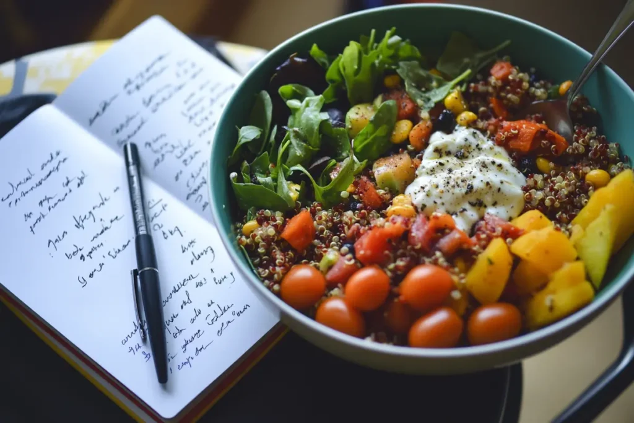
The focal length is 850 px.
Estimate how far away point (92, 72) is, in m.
0.543
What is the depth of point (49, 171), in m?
0.505
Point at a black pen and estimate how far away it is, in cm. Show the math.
Position in the image: (147, 268)
Endpoints: (129, 142), (161, 382)
Span in the image = sqrt((161 - 129)^2 + (382 - 142)^2) = 242 px
True span ≈ 13.1 cm
Depth = focal length * true span / span in the image = 850 * 13.1 / 242 = 46.0 cm
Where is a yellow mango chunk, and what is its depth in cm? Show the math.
Position in the image: (599, 243)
Endpoints: (590, 280), (608, 204)
Span in the image = sqrt((608 - 590)^2 + (280 - 204)^2) = 78 px
True span ≈ 3.8 cm
Depth = focal length * true span / span in the image = 850 * 3.8 / 78 = 41.4 cm
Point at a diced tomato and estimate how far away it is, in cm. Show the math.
Position in the image: (528, 136)
Endpoints: (497, 132), (567, 142)
Span in the image = sqrt((567 - 497)^2 + (142 - 132)^2) = 71 px
True span ≈ 3.9 cm
Depth = focal length * true span / span in the image = 850 * 3.9 / 71 = 46.7 cm
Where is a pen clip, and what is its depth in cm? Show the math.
Position in the image: (136, 300)
Endpoints: (132, 269), (142, 340)
Span in the image = sqrt((142 - 132)^2 + (340 - 269)^2) = 72 px
True span ≈ 3.9 cm
Depth = focal length * true span / span in the image = 850 * 3.9 / 72 = 46.0 cm
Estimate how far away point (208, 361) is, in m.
0.439
